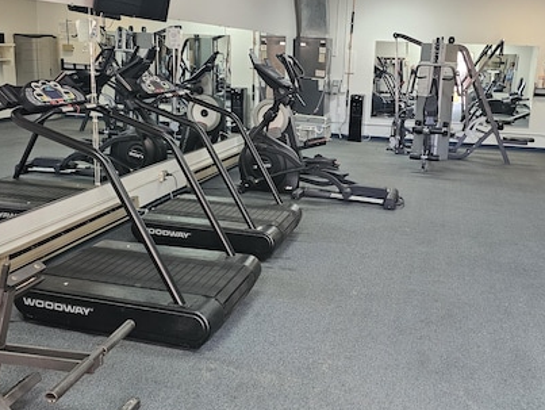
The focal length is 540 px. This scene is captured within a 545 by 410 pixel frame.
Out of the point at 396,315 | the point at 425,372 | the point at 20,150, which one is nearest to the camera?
the point at 425,372

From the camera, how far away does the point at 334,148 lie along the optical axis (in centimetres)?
940

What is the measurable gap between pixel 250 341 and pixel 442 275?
1687 millimetres

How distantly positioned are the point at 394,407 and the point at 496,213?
3.68 meters

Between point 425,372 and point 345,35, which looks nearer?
point 425,372

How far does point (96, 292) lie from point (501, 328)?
7.78ft

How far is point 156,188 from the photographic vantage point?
5440mm

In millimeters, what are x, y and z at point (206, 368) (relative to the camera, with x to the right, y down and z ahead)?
(-329, 822, 2804)

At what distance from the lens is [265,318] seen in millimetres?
3325

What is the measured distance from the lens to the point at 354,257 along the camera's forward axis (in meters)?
4.30

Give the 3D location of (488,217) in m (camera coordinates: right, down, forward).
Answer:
(2.25, 0.13, 5.43)

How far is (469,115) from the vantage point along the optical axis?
9057 millimetres

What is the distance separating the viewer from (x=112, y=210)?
4.73 m

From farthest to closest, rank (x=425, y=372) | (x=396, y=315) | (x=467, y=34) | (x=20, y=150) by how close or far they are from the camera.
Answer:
(x=467, y=34), (x=20, y=150), (x=396, y=315), (x=425, y=372)

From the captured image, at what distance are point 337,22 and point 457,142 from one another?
11.1 feet

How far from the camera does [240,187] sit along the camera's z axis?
6.10 meters

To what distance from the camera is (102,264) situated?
3438 mm

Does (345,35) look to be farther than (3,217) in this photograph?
Yes

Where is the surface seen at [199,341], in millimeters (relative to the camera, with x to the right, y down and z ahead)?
(-374, 705, 2879)

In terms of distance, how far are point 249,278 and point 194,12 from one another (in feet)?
11.8

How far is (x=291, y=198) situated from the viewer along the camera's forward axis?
5.87 metres

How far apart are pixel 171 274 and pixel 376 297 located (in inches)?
54.8
